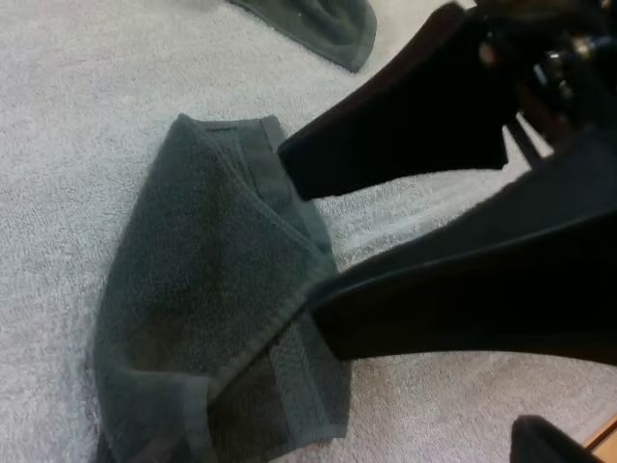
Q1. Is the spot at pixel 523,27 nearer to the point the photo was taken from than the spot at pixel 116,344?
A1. Yes

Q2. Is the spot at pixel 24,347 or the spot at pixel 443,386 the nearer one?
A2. The spot at pixel 24,347

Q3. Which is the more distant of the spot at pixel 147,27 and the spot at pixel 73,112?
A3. The spot at pixel 147,27

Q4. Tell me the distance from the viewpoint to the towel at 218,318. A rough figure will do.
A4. 37 cm

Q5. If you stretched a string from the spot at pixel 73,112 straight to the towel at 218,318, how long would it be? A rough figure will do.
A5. 17 cm

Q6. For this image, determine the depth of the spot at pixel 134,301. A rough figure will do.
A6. 35 cm

